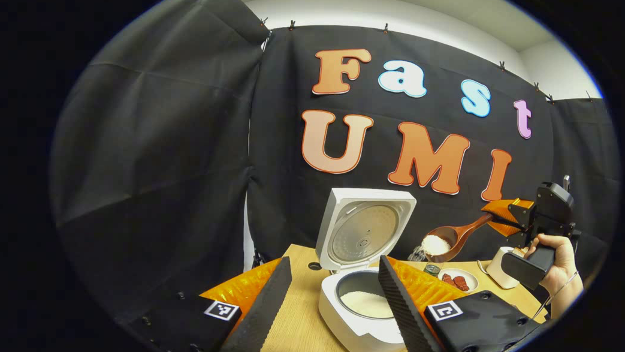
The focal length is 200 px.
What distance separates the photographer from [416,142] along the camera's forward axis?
0.725 metres

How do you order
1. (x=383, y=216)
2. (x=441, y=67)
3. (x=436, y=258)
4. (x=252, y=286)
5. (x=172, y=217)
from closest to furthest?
(x=252, y=286) → (x=436, y=258) → (x=383, y=216) → (x=172, y=217) → (x=441, y=67)

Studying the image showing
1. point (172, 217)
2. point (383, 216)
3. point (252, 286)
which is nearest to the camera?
point (252, 286)

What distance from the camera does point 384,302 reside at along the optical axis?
38.2 centimetres

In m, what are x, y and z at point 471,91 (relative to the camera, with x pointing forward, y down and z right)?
(0.615, -0.500, 0.773)

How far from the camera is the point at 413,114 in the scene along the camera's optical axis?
0.721 m

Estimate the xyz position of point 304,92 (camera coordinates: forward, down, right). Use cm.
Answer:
(83.7, -45.4, -4.9)

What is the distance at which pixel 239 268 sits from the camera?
0.927m

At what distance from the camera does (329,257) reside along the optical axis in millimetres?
405

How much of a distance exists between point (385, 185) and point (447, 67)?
0.784 m

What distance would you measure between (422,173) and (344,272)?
583mm

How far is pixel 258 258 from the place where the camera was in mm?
1035

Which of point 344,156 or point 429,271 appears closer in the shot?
point 429,271

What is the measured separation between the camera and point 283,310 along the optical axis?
40.2 centimetres

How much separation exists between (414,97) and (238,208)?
1.024 m

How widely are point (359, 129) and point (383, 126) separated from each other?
0.106m

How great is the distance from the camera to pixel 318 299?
1.536ft

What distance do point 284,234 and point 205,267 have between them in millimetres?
498

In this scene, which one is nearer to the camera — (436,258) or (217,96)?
(436,258)

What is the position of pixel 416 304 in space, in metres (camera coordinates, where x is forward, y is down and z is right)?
(0.067, 0.076, 0.051)

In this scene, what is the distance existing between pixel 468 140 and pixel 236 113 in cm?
107.9

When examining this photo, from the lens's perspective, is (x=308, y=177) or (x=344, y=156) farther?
(x=308, y=177)

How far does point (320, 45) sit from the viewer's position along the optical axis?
30.94 inches
